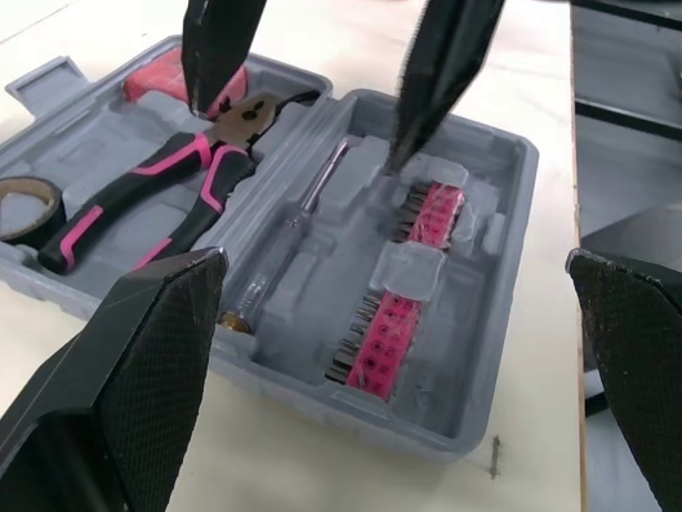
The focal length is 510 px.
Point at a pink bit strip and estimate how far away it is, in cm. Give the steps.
Position in the image: (392, 328)
Edges: (366, 336), (406, 353)
Size in the image = √((406 − 366)² + (353 − 336)²) = 43 px
True size ≈ 1.7 cm
Depth = focal length × true size ÷ size in the image = 510 × 1.7 ÷ 43 = 20.2 cm
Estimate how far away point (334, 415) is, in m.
0.17
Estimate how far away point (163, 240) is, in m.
0.22
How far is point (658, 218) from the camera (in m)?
0.40
